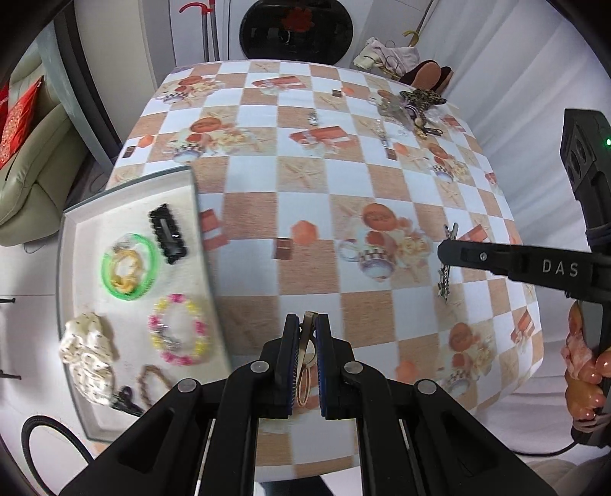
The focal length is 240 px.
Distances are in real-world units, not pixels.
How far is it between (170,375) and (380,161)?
0.397 metres

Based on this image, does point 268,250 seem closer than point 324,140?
Yes

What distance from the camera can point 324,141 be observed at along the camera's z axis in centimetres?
32.4

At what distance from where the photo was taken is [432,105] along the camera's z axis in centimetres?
40.8

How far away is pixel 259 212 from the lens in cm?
26.7

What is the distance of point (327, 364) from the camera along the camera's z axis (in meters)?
0.079

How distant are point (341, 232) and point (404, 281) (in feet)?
0.323

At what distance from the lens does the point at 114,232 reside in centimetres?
22.0

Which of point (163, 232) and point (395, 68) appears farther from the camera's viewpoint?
point (395, 68)

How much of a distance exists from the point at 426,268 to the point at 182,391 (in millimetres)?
302

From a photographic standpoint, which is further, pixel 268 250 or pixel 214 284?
pixel 268 250

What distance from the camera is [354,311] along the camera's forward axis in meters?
0.251

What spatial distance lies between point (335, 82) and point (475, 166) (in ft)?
1.168

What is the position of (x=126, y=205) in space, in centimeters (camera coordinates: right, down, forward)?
(-23.8, -7.2, 23.4)

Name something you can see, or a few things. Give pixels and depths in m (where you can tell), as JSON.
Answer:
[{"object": "grey tray", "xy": [191, 280], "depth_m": 0.225}, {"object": "thin gold hoop clip", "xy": [304, 375]}, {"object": "checkered tablecloth", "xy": [343, 183], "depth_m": 0.304}]

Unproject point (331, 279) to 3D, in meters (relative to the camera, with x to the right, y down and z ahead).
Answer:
(0.026, 0.020, 0.258)

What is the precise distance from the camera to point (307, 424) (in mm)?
201

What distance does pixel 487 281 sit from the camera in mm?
304
